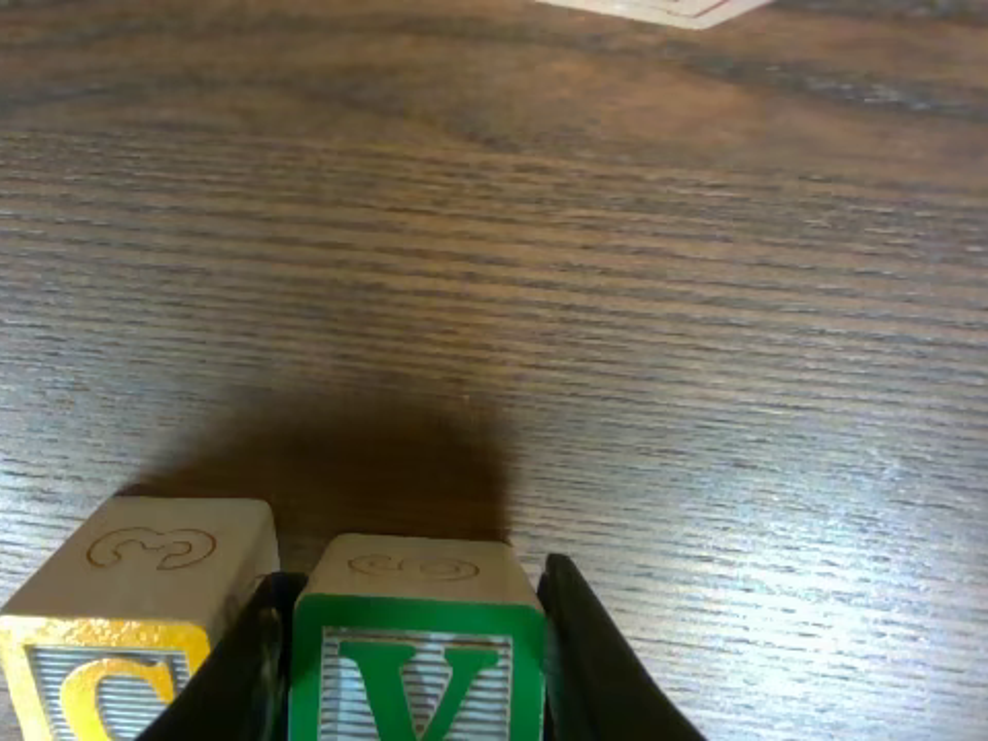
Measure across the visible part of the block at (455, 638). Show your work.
Physical size ~ 2.9 cm
Edges: (295, 638), (544, 638)
Size in pixels = 544 - 295 = 249 px
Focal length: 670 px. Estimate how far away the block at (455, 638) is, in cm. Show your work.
Distance from the camera = focal length * physical size / size in pixels = 670 * 2.9 / 249 = 7.8 cm
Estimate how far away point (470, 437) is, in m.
0.10
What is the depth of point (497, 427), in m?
0.10
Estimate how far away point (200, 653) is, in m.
0.08
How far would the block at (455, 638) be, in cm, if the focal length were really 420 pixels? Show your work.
Distance from the camera = focal length * physical size / size in pixels = 420 * 2.9 / 249 = 4.9 cm
